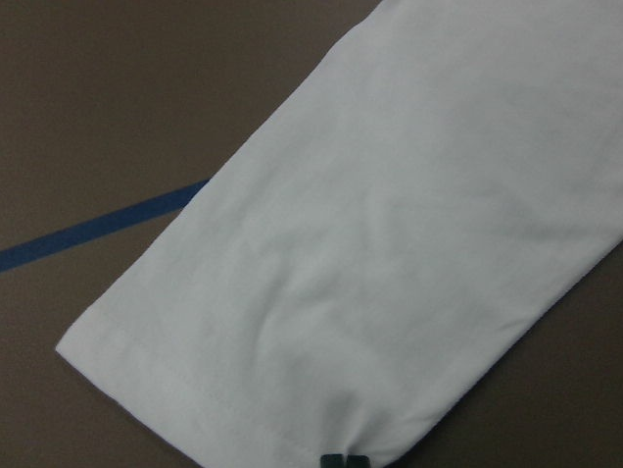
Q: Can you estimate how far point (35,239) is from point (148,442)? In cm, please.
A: Approx. 10.0 cm.
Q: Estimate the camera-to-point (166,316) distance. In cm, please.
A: Approx. 18.1 cm.
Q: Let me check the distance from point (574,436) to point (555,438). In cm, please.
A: Approx. 0.7 cm.
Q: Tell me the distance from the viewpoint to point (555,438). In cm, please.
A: Approx. 15.9 cm.
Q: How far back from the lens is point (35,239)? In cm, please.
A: Approx. 19.7 cm.
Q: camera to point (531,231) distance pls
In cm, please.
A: Approx. 19.0 cm.
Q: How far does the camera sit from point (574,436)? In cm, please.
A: Approx. 15.9 cm.
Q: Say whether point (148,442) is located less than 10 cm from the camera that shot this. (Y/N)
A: N.
